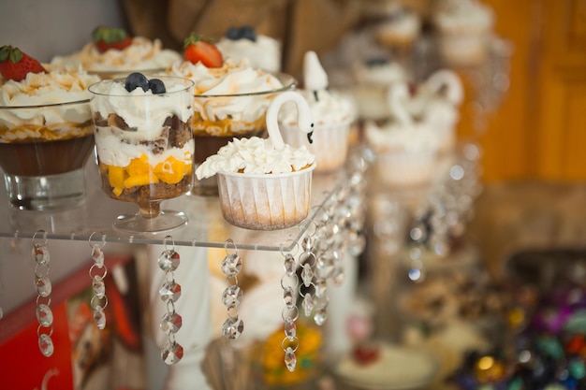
The true length of the pleated paper cup at (265,198), not its pixel size, is 2.3 inches.
The estimate for the length of the whipped cream swirl at (256,158) is 3.1 inches.
At its longest, the stemmed trifle glass at (145,146) measures roughly 4.0 inches.
When the strawberry at (110,38) is compared to the hanging crystal garland at (169,300), the one with the greater longest dimension is the hanging crystal garland.
Looking at the whipped cream swirl at (256,158) and the strawberry at (110,38), what sits nearer the lens is the whipped cream swirl.
Measured across, the stemmed trifle glass at (145,146) comes to 2.4 inches.
